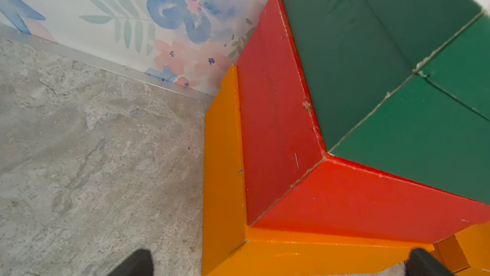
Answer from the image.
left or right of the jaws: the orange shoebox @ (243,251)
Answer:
Left.
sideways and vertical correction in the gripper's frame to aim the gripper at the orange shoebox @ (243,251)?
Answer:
Move 3.7 centimeters to the left and 14.6 centimeters down.
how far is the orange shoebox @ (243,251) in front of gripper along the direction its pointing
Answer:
It's 11.2 centimeters.
